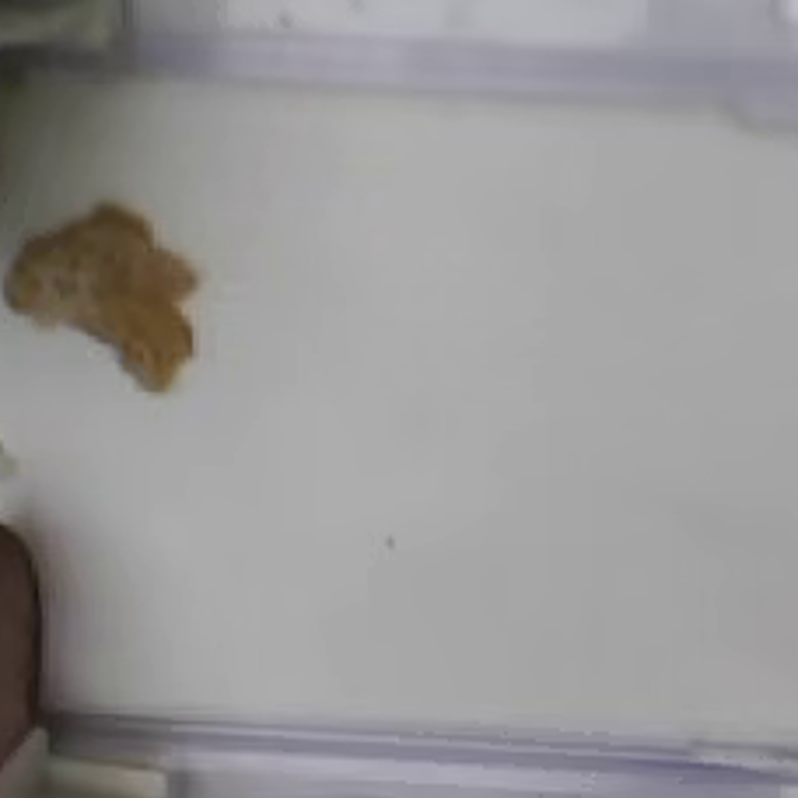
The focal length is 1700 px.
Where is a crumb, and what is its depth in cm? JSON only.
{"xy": [103, 278], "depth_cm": 23.6}
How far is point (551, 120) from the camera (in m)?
0.226
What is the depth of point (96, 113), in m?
0.229
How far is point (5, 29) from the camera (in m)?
0.191
